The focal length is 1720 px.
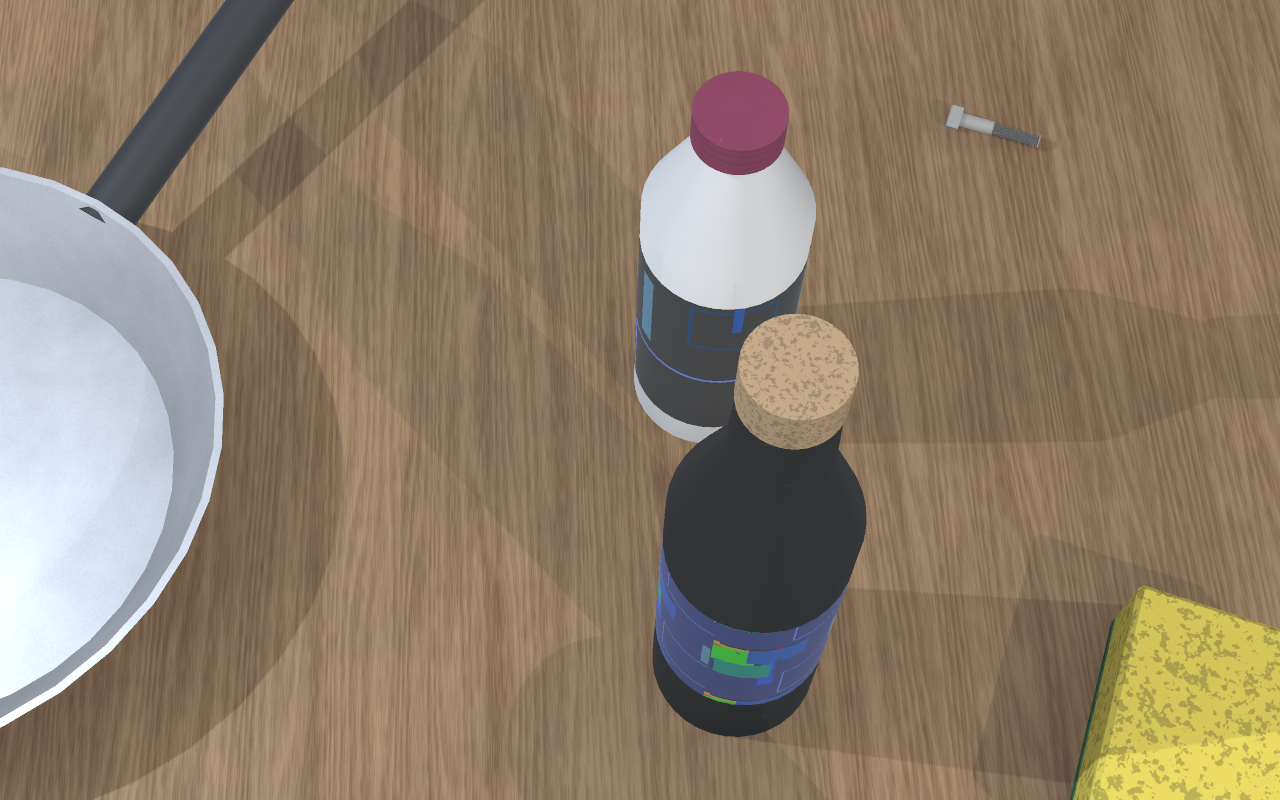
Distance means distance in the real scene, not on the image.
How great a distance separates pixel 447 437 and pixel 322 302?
0.265ft

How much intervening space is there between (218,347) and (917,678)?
303 millimetres

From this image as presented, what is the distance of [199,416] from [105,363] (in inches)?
2.52

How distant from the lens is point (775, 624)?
512 millimetres

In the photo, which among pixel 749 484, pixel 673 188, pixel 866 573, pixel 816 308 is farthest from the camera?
pixel 816 308

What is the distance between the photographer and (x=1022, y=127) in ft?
2.442

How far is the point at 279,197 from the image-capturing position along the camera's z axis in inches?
28.34

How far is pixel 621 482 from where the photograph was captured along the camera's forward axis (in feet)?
2.181

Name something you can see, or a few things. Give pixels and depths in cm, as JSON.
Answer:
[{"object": "bolt", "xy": [988, 127], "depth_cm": 73.5}]

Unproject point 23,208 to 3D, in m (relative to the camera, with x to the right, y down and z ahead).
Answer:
(-0.242, -0.075, 0.675)

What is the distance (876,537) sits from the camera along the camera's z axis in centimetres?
65.7

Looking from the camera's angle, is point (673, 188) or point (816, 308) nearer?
point (673, 188)

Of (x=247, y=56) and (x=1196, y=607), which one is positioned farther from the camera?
(x=247, y=56)

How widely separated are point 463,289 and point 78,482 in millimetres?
168

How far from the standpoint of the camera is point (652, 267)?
581 millimetres

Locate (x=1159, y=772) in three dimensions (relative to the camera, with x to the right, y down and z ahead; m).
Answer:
(0.175, 0.126, 0.579)

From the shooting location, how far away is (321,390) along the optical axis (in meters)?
0.680

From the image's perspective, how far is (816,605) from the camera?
508 millimetres
